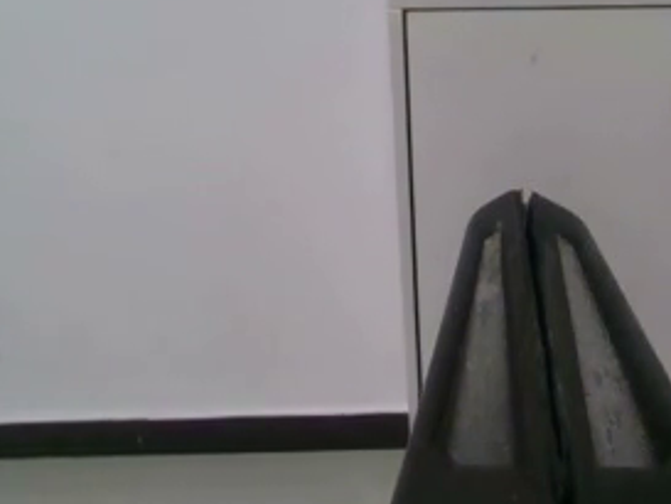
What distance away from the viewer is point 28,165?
3.046ft

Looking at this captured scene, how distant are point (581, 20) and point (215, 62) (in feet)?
1.458

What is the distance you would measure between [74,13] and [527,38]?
0.499m

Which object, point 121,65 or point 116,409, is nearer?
point 121,65

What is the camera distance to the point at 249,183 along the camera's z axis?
0.918m

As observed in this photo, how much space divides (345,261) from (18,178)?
370 millimetres

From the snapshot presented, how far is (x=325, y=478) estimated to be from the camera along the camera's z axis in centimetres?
113.8

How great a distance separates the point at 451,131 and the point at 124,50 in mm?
432

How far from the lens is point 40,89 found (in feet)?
2.854

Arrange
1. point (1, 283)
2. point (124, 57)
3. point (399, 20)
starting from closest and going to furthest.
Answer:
1. point (399, 20)
2. point (124, 57)
3. point (1, 283)

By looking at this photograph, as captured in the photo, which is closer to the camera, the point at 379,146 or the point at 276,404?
the point at 379,146

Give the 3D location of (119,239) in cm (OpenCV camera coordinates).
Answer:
(-24.7, -1.4, 98.2)

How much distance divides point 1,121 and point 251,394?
18.51 inches

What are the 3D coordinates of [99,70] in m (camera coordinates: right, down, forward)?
(-0.233, -0.183, 0.850)

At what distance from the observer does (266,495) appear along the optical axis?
1130 mm

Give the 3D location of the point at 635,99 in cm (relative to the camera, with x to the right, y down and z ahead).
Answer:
(20.0, -10.2, 51.2)

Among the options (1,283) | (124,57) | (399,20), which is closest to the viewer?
(399,20)

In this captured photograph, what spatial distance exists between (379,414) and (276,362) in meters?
0.167

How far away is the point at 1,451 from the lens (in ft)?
3.991

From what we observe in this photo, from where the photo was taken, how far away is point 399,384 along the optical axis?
1.097 meters

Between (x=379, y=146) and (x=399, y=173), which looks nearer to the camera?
(x=399, y=173)

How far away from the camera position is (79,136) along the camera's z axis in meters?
0.899

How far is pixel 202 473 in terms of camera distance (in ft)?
3.830
